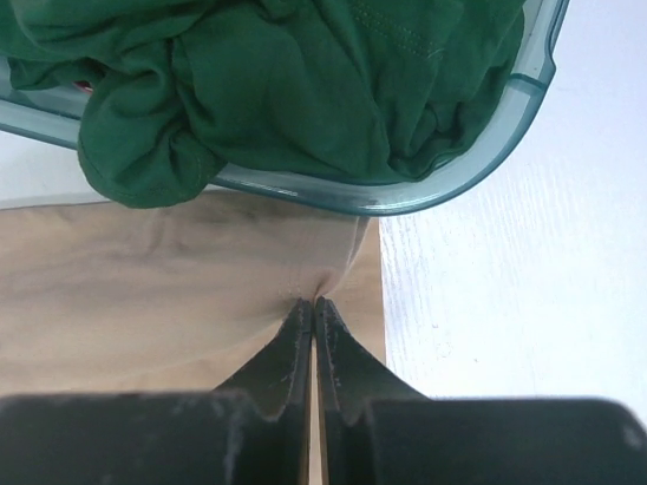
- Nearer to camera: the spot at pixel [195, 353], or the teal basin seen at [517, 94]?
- The teal basin seen at [517, 94].
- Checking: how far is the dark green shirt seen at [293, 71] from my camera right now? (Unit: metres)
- 0.186m.
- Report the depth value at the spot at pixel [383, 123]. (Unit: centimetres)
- 19.7cm.
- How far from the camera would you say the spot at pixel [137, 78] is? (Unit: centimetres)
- 17.2cm.
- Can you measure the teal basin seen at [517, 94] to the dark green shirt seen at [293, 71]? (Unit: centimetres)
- 10.0cm.
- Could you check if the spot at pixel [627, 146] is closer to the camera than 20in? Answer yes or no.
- Yes.
